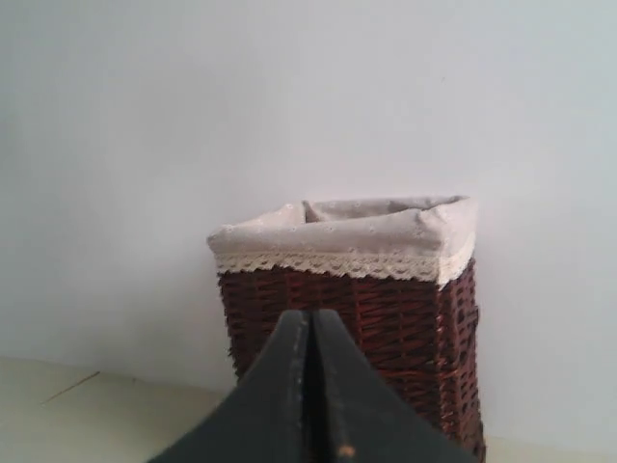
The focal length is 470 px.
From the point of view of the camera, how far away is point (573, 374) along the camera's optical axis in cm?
65.3

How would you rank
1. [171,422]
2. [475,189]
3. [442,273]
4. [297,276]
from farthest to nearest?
[171,422] > [475,189] > [297,276] > [442,273]

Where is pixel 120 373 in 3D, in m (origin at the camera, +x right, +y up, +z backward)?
(-0.415, -0.360, -1.070)

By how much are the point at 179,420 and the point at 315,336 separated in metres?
0.86

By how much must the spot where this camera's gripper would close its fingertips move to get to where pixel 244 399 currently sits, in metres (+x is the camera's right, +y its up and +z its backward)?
(-0.011, 0.004, 0.043)

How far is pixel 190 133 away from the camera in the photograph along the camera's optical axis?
0.84 m

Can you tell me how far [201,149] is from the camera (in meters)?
0.84

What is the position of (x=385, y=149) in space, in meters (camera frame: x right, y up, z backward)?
(0.116, 0.093, -0.693)

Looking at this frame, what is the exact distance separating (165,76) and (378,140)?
1.321 ft

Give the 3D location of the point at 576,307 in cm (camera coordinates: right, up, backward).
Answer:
(35.5, -12.4, -63.1)

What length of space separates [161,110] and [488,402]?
0.72 metres

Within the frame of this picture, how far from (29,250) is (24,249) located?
1.6 cm

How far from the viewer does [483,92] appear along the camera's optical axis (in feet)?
2.03

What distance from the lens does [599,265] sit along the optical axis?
0.61 meters

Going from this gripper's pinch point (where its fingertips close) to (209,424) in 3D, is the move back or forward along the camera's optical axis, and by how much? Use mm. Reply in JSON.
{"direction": "back", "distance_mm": 50}

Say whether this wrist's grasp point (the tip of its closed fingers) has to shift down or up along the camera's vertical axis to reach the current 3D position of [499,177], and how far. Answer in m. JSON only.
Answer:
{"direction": "up", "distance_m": 0.081}

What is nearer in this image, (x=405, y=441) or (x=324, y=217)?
(x=405, y=441)

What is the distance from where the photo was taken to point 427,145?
2.182ft

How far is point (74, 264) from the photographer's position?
3.447ft

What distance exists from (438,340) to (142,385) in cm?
74.3

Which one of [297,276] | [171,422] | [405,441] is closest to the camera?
[405,441]

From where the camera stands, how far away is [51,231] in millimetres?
1061

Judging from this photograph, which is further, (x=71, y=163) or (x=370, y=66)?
(x=71, y=163)

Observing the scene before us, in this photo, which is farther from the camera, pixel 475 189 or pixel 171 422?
pixel 171 422

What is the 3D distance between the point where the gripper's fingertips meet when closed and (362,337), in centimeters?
42.3

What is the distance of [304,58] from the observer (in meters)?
0.72

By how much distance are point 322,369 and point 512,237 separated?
0.62 metres
